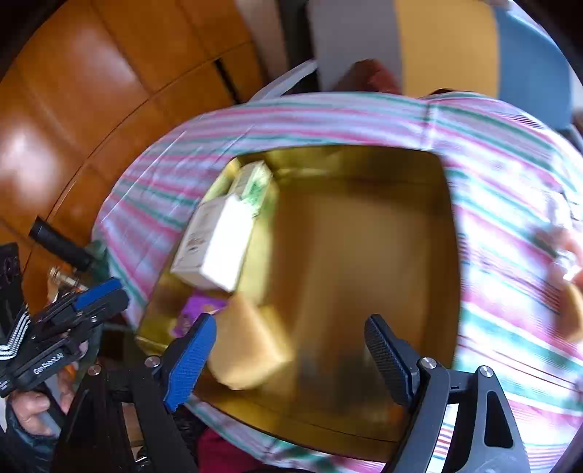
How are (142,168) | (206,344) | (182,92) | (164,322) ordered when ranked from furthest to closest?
(182,92) → (142,168) → (164,322) → (206,344)

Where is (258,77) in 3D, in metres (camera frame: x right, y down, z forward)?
(-0.187, -1.077, 1.039)

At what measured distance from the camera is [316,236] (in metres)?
0.24

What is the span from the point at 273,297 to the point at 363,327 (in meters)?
0.09

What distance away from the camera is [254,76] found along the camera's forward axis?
1005mm

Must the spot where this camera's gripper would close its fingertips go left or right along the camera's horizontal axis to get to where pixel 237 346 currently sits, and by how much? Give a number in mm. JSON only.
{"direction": "left", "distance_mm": 43}

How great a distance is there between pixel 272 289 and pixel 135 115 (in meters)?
0.95

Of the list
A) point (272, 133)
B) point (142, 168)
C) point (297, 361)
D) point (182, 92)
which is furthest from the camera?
point (182, 92)

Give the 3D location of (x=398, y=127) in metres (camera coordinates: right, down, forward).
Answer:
(0.179, -0.209, 0.293)

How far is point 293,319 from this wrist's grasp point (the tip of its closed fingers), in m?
0.08

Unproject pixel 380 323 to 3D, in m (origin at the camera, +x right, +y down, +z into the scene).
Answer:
(0.045, 0.034, 0.101)

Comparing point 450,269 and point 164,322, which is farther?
point 164,322

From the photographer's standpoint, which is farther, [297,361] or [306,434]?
[297,361]

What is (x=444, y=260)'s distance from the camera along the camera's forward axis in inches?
7.15

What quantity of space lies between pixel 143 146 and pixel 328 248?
93.4 cm

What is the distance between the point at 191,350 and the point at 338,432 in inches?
5.82

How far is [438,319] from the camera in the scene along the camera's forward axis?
0.16 metres

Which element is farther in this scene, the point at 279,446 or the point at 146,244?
the point at 146,244

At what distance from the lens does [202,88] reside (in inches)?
32.32

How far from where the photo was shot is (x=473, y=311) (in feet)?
0.49

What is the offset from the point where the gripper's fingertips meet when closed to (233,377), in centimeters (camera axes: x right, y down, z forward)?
(-4.5, 6.0, 2.4)

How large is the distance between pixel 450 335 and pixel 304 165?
25.1cm

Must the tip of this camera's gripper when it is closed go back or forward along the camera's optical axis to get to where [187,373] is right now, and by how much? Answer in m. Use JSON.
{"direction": "back", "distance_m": 0.052}

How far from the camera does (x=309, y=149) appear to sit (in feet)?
0.82

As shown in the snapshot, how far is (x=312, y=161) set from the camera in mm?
264

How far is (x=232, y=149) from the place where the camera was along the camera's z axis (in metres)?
0.40

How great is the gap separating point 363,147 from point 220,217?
17.2cm
